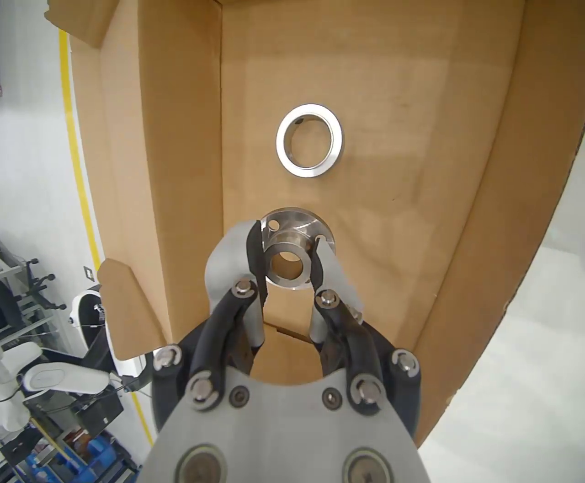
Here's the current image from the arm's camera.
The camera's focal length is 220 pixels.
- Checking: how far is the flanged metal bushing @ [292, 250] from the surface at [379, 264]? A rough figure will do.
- 9cm
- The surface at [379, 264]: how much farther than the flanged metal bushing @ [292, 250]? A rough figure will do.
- 6cm
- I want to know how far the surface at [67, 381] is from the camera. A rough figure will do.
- 106cm
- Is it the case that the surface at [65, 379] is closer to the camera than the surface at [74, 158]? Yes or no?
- yes
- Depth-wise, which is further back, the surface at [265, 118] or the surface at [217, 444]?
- the surface at [265, 118]
